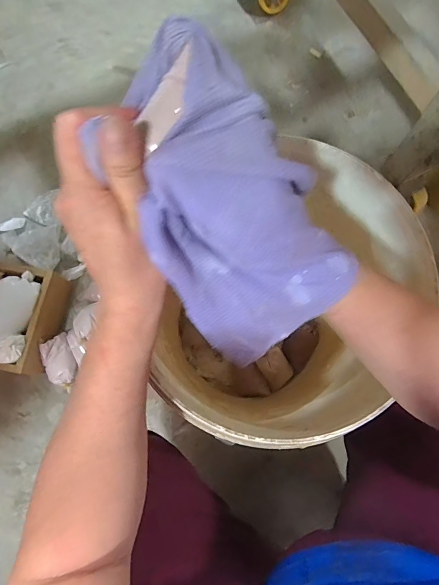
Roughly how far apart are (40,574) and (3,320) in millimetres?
454

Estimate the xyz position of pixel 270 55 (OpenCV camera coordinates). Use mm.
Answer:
(121, -569, 823)

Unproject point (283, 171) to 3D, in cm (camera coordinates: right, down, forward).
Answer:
(3.6, -6.7, 19.1)

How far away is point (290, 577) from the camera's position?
12.24 inches

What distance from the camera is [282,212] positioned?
0.197 meters

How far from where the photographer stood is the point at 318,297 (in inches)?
9.08

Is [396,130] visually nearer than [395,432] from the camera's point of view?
No

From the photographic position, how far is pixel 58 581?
215 mm

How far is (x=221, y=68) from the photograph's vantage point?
0.171 m

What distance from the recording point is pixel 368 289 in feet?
0.753

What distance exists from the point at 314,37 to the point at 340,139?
0.963 feet

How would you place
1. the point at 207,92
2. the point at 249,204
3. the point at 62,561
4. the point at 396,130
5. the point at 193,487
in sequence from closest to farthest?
the point at 207,92, the point at 249,204, the point at 62,561, the point at 193,487, the point at 396,130

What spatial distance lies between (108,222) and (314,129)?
2.421 ft

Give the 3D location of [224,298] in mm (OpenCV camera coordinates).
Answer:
(3, 4, 234)

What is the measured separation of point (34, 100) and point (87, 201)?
815 mm

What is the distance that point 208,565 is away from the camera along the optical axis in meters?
0.331

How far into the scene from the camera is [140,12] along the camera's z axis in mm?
844

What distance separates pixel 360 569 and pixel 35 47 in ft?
3.719

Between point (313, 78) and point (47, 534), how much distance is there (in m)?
0.940

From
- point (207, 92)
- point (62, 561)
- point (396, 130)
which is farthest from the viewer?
point (396, 130)

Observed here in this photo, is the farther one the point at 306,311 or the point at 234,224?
the point at 306,311

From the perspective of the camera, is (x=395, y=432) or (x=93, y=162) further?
(x=395, y=432)

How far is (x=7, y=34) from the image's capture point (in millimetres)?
829
